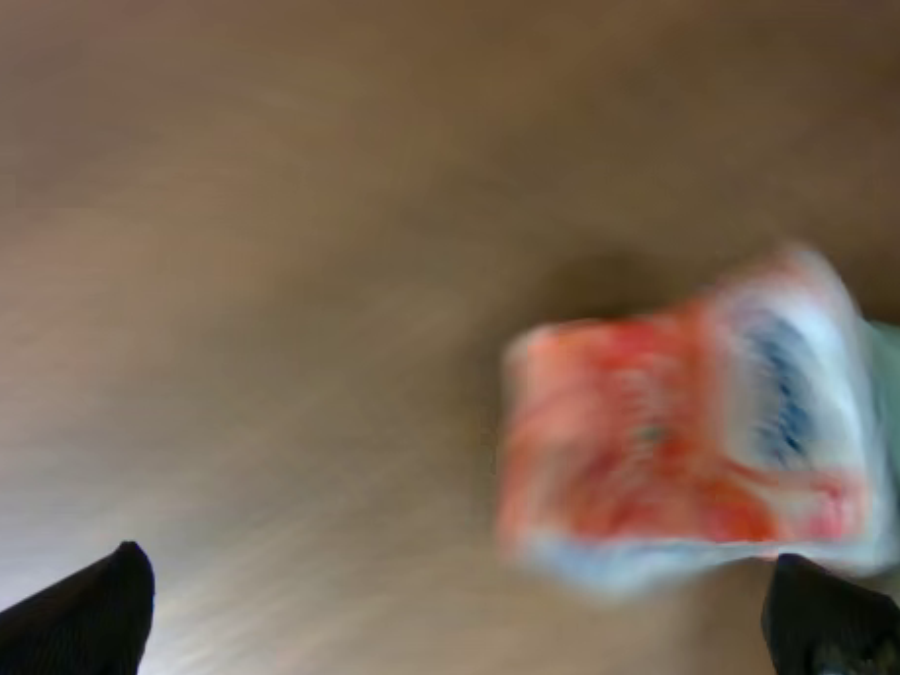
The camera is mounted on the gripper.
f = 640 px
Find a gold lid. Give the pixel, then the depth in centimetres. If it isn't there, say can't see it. can't see it
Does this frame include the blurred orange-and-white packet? Yes.
